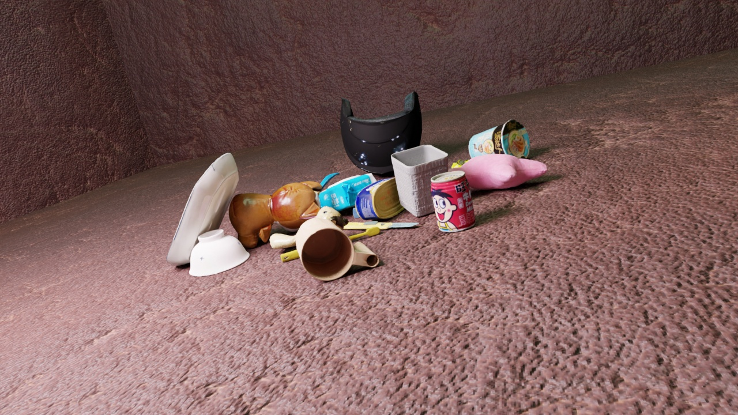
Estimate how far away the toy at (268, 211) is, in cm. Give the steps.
Edge pixels: (231, 224), (319, 206)
True size ≈ 18.8 cm
Size in the image = √((319 - 231)² + (224 - 206)²) = 90 px
Focal length ≈ 530 px
Depth = focal length × true size / size in the image = 530 × 18.8 / 90 = 110.7 cm
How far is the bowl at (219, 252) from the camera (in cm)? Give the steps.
Edge pixels: (190, 254), (249, 254)
True size ≈ 11.5 cm
Size in the image = 249 - 190 = 59 px
Depth = focal length × true size / size in the image = 530 × 11.5 / 59 = 103.3 cm
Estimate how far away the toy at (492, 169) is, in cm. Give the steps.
Edge pixels: (450, 170), (547, 170)
True size ≈ 20.3 cm
Size in the image = 547 - 450 = 97 px
Depth = focal length × true size / size in the image = 530 × 20.3 / 97 = 110.9 cm
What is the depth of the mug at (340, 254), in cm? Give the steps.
Edge pixels: (309, 219), (373, 267)
True size ≈ 13.1 cm
Size in the image = √((373 - 309)² + (267 - 219)²) = 80 px
Depth = focal length × true size / size in the image = 530 × 13.1 / 80 = 86.8 cm
